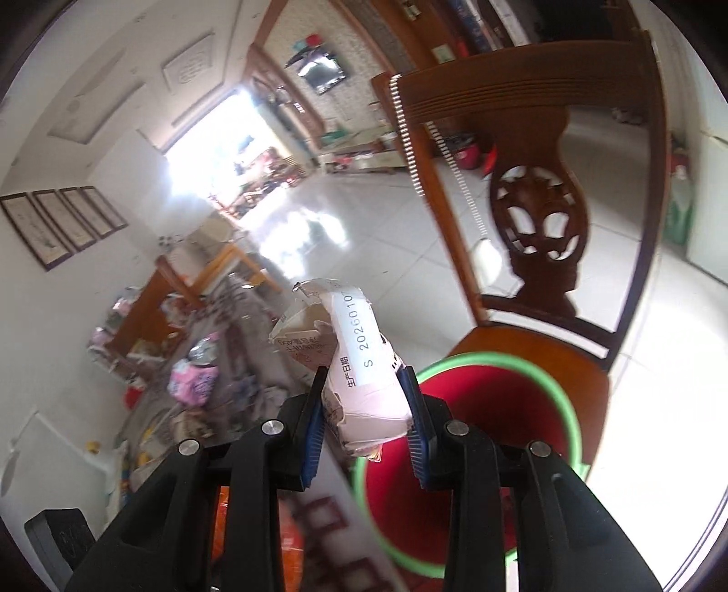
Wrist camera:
**Can you see the crushed pink-and-white carton? (Y/N)**
Y

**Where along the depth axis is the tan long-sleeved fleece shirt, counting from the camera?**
No tan long-sleeved fleece shirt in this image

**Checking: how far is the carved wooden chair seen at (537, 237) from my camera right now?**
0.357 metres

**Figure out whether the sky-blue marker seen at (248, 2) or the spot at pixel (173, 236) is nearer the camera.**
Not visible

**Is the spot at pixel (498, 93) less than 0.1 metres from the camera? (Y/N)**
N

